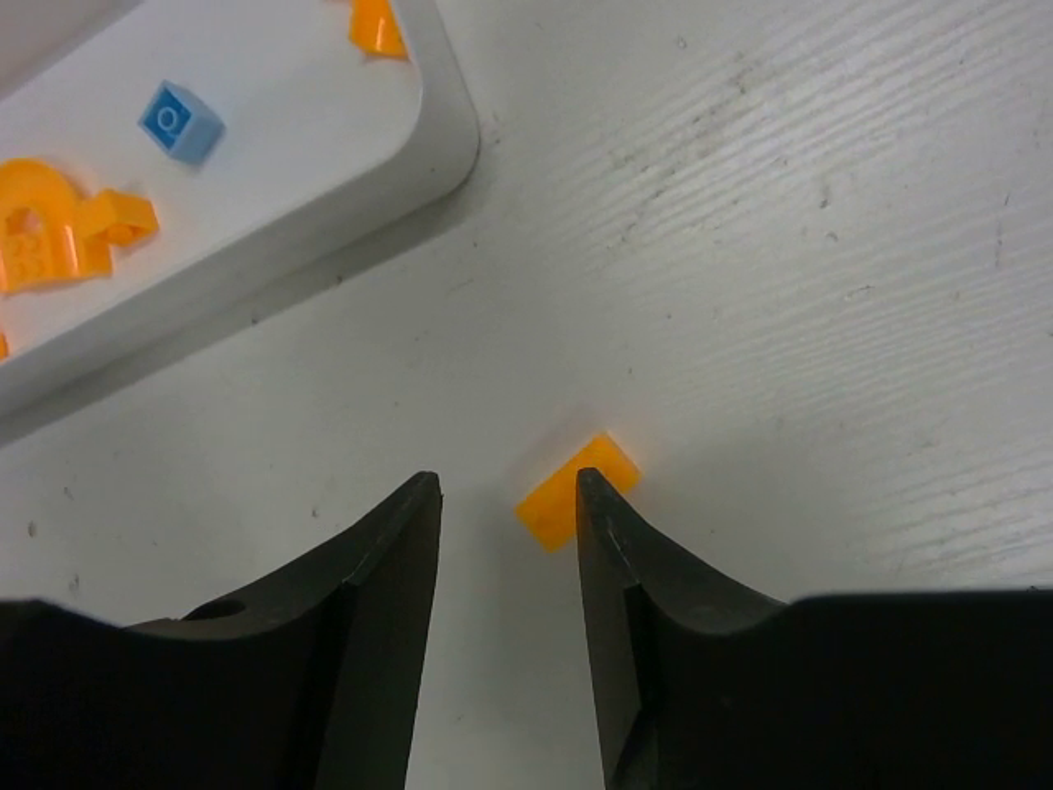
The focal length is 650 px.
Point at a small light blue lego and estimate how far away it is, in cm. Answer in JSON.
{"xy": [176, 119], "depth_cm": 18.7}
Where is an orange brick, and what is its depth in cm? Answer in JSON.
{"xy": [547, 511], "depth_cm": 17.5}
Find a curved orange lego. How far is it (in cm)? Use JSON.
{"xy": [56, 234], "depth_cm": 20.7}
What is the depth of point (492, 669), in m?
0.193
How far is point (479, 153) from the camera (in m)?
0.177
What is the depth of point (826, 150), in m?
0.155
